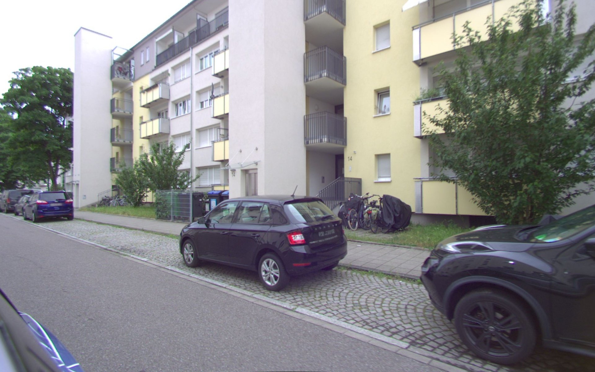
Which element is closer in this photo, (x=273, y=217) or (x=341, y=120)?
(x=273, y=217)

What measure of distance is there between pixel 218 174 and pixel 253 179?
9.04m

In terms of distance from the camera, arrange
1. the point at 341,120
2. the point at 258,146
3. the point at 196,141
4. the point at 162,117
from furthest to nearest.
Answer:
1. the point at 162,117
2. the point at 196,141
3. the point at 341,120
4. the point at 258,146

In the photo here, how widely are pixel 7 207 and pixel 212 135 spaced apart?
17.7 m

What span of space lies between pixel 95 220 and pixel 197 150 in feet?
26.8

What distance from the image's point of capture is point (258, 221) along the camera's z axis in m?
5.77

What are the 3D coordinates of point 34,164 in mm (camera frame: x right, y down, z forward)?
(-29625, -2288, 35469)

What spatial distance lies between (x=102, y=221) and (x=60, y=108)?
106 ft

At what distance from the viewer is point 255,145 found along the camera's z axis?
12.4 meters

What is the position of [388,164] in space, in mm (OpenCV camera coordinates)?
(4086, -846, 13273)

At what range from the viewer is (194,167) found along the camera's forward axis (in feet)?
75.0

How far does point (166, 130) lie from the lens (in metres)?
25.4

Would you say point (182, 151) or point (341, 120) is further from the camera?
point (182, 151)

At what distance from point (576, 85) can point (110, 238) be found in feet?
45.0

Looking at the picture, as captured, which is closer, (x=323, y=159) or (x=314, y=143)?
(x=314, y=143)

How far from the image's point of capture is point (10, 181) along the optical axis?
56.5 m

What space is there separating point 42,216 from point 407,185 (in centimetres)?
1806

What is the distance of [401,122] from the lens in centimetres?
1265

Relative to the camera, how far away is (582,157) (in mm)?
6503

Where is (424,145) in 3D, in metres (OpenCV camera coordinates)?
(5.12, -1.49, 12.05)

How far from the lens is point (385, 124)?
13093 mm

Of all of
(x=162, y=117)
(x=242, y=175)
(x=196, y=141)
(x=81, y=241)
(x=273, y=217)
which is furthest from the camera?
(x=162, y=117)

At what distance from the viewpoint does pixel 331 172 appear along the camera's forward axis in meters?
17.3
